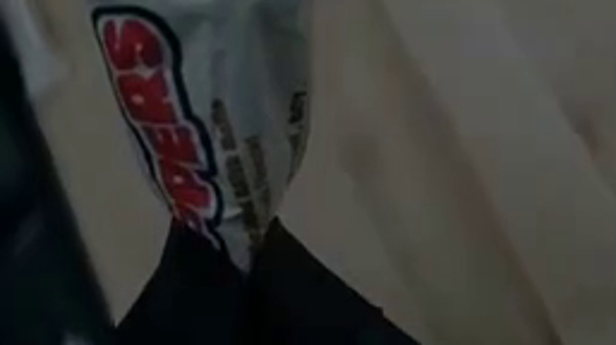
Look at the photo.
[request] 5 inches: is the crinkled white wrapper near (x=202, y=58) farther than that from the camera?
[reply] No.
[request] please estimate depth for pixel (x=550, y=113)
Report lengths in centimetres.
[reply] 34.5
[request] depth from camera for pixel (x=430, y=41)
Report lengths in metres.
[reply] 0.360
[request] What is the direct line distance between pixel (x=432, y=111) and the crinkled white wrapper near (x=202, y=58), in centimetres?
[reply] 28.2
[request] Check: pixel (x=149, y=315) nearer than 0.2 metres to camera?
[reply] Yes.
